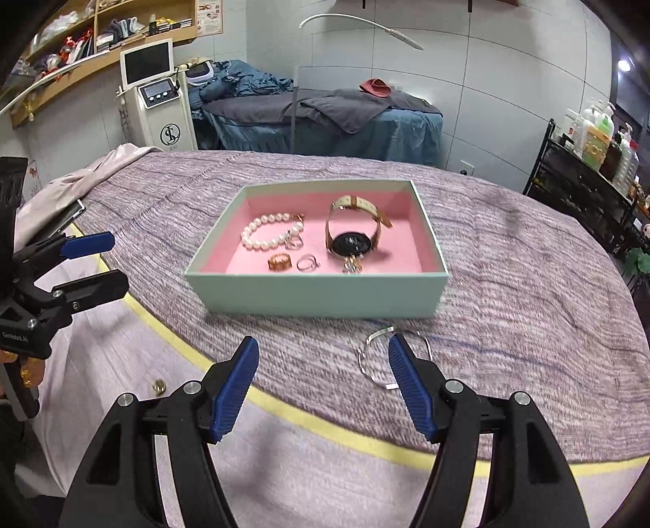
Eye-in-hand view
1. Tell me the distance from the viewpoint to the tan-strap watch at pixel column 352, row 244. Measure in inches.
9.6 in
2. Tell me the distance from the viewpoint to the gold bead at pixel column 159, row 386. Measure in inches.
6.0 in
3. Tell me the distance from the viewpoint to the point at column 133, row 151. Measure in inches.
23.4 in
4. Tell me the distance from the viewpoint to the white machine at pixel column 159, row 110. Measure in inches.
37.2 in
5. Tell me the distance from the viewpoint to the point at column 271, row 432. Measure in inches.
5.3 in
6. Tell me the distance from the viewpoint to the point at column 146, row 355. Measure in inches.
6.9 in
